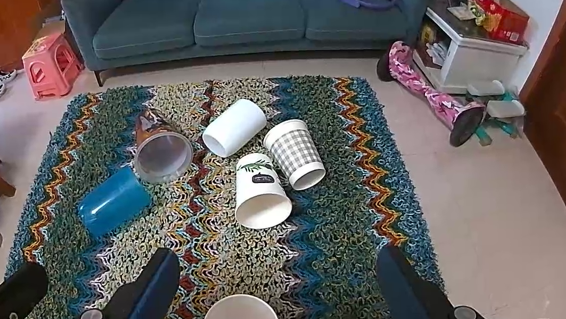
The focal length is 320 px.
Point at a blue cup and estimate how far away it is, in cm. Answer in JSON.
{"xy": [114, 203], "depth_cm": 39.0}
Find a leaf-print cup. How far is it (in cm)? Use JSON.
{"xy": [262, 190], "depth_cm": 37.7}
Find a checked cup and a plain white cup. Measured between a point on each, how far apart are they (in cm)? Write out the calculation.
Checked cup: pixel (295, 154), depth: about 43.5 cm
Plain white cup: pixel (234, 129), depth: about 47.7 cm
Gap in the image plane: about 10.0 cm
Depth gap = 47.7 - 43.5 = 4.2 cm
Distance = sqrt(gap in the image plane^2 + depth gap^2) = sqrt(10.0^2 + 4.2^2) = 10.8 cm
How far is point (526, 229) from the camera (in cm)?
113.1
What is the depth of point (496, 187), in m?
1.276
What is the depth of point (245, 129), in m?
0.483
